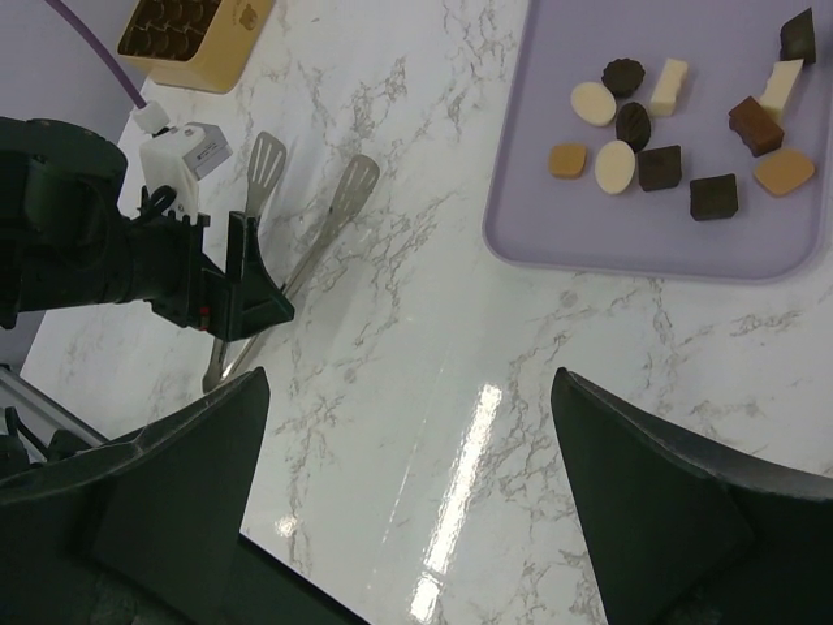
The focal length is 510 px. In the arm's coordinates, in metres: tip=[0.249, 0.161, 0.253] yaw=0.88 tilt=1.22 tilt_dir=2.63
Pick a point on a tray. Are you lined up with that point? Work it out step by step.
Tray: at (544, 222)
Going straight down, the gripper lands at: (563, 436)
Offset right in the picture ≈ 0.002 m
Offset up in the picture ≈ 0.162 m
Picture right, in the arm's axes = (cos(yaw), sin(yaw)) = (cos(0.88), sin(0.88)) = (0.637, 0.771)
Picture up, in the arm's axes = (-sin(yaw), cos(yaw)) = (-0.771, 0.637)
Move = offset right × picture right + offset up × picture up = 0.002 × (0.637, 0.771) + 0.162 × (-0.771, 0.637) = (-0.124, 0.105) m
Goal = tip + move = (0.249, 0.161) + (-0.124, 0.105) = (0.125, 0.266) m
Length of the move = √((-0.124)² + 0.105²) = 0.162 m
Lined up (within 0.02 m)? 0.162 ≥ 0.02, so no
